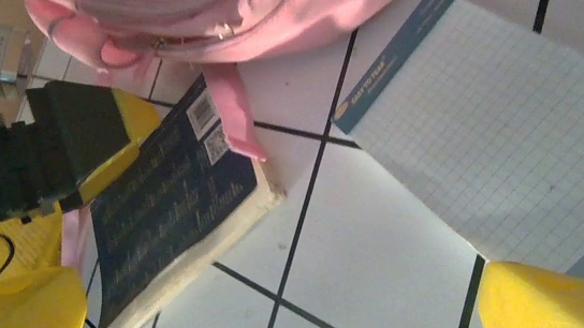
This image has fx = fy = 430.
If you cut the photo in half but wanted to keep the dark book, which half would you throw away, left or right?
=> Right.
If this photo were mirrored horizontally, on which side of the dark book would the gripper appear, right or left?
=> Left.
